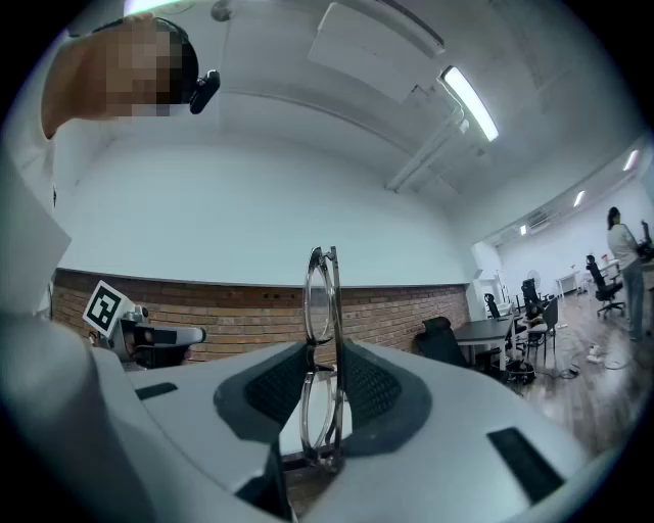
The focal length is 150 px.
From the lens, the point at <459, 296> is about 6.7 ft away.
Given the point at <356, 133> and the point at <461, 185>, the farther one from the lens is the point at <461, 185>.
The point at <429, 171> has a depth from the camera of 6.4 ft.
Along the camera's viewing axis, the point at <453, 207> is 8.1 ft out.
